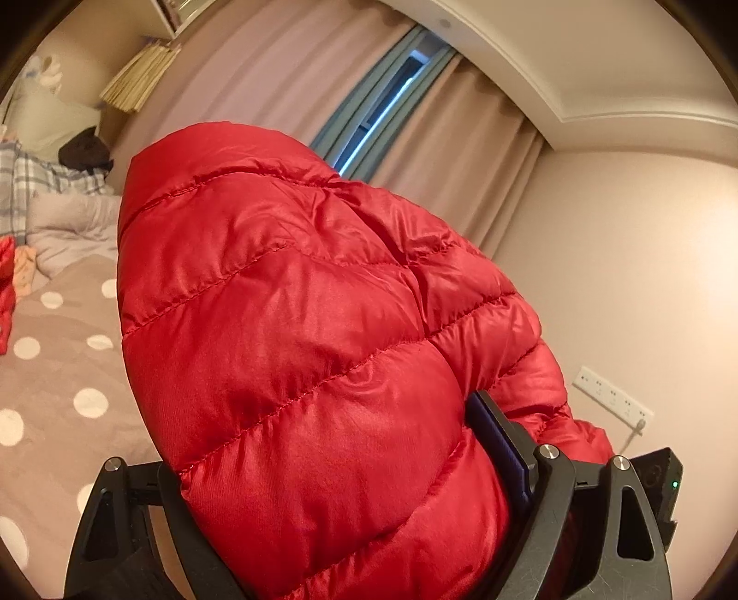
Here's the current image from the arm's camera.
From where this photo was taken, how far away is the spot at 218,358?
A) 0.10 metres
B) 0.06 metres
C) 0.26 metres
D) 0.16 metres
B
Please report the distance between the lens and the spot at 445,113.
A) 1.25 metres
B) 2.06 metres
A
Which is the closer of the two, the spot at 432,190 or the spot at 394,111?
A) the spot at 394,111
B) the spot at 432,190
A
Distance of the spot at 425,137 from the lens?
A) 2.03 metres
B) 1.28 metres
B
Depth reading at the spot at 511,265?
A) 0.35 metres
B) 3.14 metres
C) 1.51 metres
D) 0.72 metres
C
